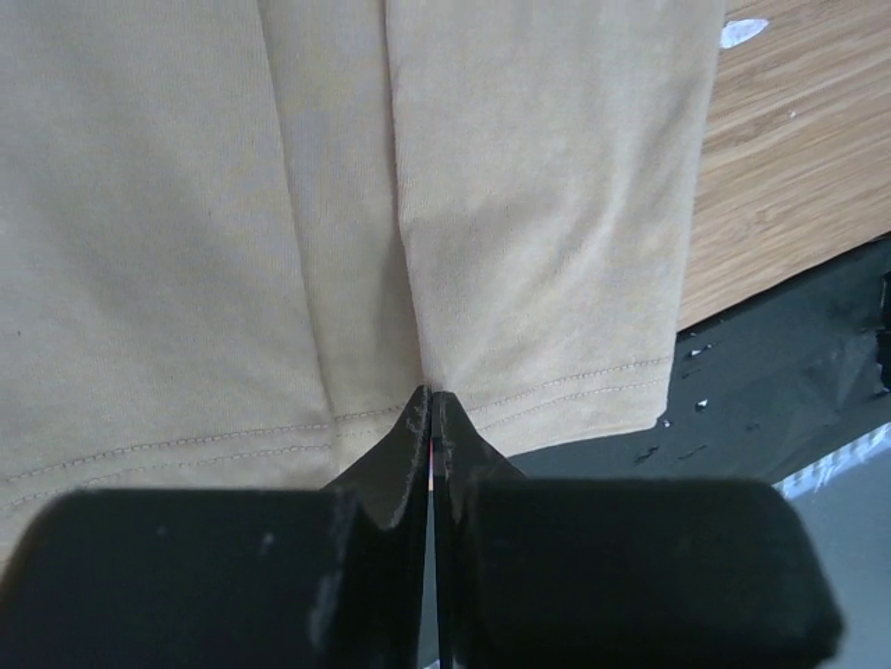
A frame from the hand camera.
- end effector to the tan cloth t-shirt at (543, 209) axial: 5.0 centimetres.
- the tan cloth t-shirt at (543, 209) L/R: Right.
